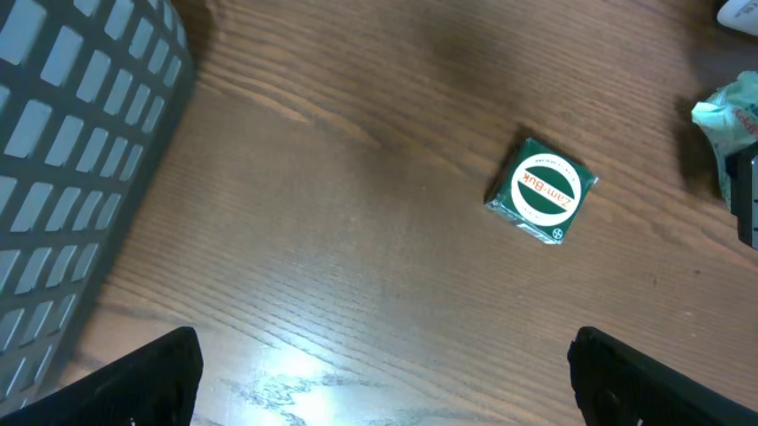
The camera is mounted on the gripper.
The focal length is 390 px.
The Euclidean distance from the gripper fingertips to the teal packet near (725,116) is 34.6 cm.
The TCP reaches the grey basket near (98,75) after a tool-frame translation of 14.6 cm left, 5.0 cm up and 13.7 cm forward.
